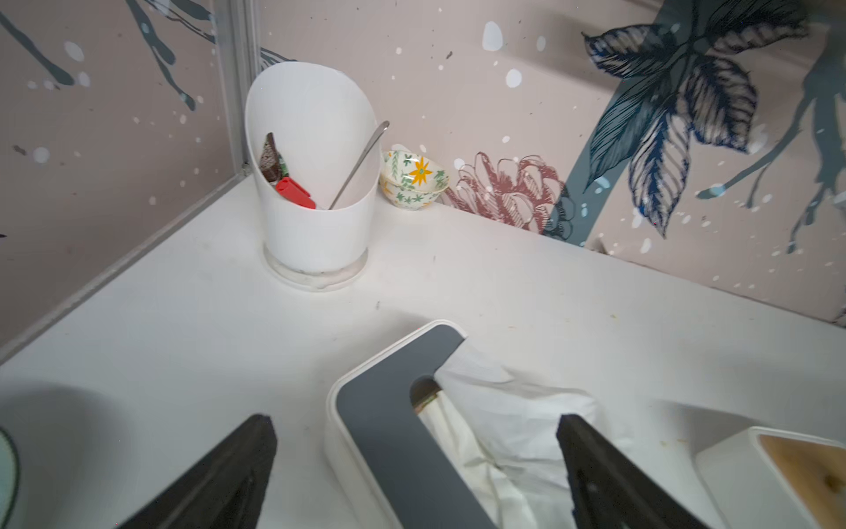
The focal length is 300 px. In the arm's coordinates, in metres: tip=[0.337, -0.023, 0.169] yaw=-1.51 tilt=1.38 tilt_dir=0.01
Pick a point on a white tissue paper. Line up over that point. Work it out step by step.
White tissue paper: pixel (491, 425)
Where the gripper would land: (367, 514)
Gap right in the image: about 0.073 m
Gap up in the image: about 0.046 m
Image right, in the arm's axes = (cos(yaw), sin(yaw)) = (cos(-1.51), sin(-1.51)) = (0.061, -0.998)
Image up, in the arm's axes = (-sin(yaw), cos(yaw)) = (0.998, 0.061)
Move = gap right * image right + gap up * image up = 0.073 * (0.061, -0.998) + 0.046 * (0.998, 0.061) = (0.050, -0.070) m
New position = tip + move = (0.337, -0.023) + (0.050, -0.070) = (0.387, -0.093) m
Distance to move = sqrt(0.050^2 + (-0.070)^2) = 0.086 m
Lined up to begin with (within 0.02 m)? 0.086 >= 0.02, so no
